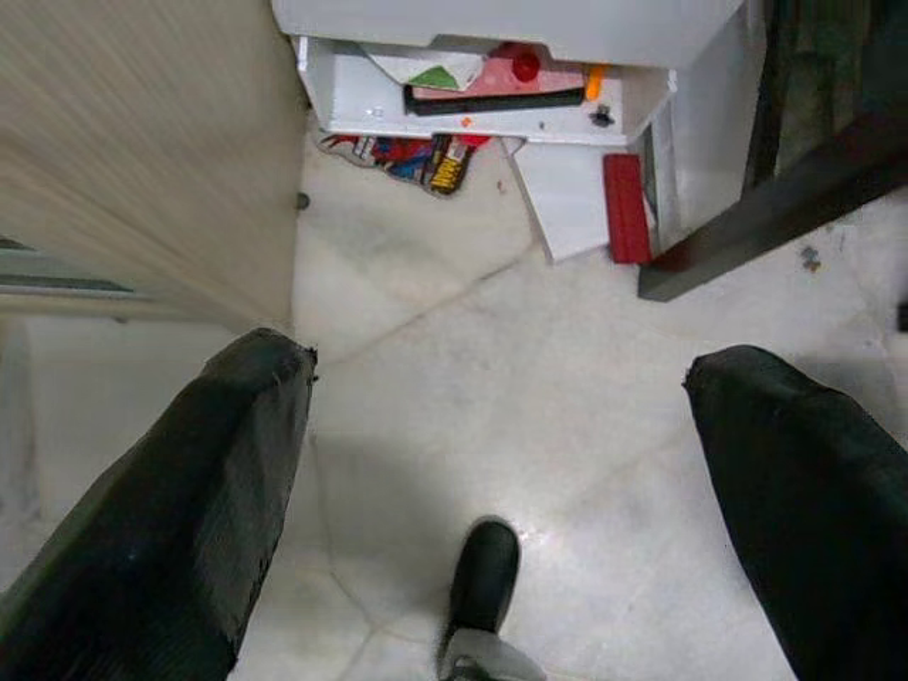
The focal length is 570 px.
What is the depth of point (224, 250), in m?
0.437
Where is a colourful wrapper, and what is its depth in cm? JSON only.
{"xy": [419, 158], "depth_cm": 69.6}
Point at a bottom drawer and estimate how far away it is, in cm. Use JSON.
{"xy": [426, 125], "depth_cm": 65.9}
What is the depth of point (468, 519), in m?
0.663
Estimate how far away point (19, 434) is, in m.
0.646
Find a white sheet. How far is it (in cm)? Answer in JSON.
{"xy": [566, 197], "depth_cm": 69.3}
